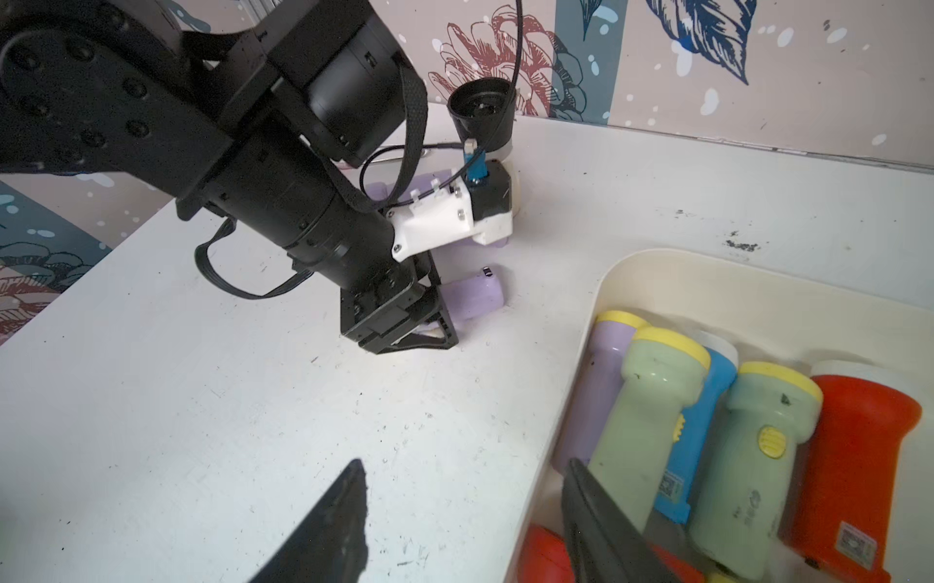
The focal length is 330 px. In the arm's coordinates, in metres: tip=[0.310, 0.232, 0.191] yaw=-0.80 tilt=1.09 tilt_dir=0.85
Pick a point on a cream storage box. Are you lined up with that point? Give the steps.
Cream storage box: pixel (657, 271)
Going straight down, the gripper lands at: (503, 513)
Gap right in the picture ≈ 0.131 m
Gap up in the picture ≈ 0.143 m
Picture right, in the arm's axes = (cos(yaw), sin(yaw)) = (cos(-0.80), sin(-0.80)) = (0.697, -0.717)
Picture up, in the arm's axes = (-sin(yaw), cos(yaw)) = (0.717, 0.697)
Move = gap right * picture right + gap up * picture up = 0.131 * (0.697, -0.717) + 0.143 * (0.717, 0.697) = (0.194, 0.006) m
Target = tip + move = (0.310, 0.232) + (0.194, 0.006) = (0.504, 0.238) m
Length of the move = sqrt(0.194^2 + 0.006^2) = 0.194 m
Lined up (within 0.02 m)? 0.194 >= 0.02, so no
